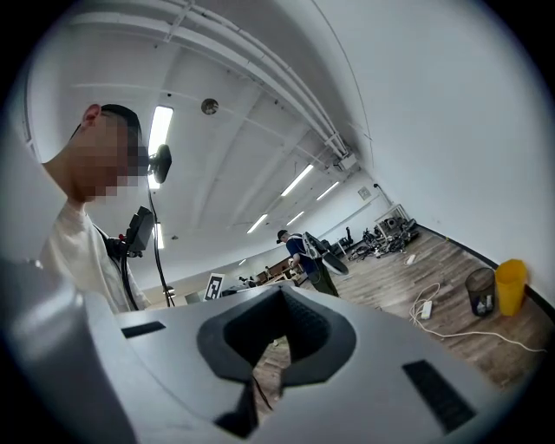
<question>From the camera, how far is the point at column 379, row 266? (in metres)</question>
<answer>2.36 metres.</answer>
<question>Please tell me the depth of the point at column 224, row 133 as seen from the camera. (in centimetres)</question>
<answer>220 centimetres.</answer>
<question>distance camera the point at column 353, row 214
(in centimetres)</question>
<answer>494 centimetres.</answer>
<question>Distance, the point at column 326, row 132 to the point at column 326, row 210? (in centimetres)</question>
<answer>361 centimetres.</answer>
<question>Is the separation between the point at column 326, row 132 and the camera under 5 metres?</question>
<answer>Yes.</answer>
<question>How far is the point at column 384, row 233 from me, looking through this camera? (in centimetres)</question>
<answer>354 centimetres.</answer>
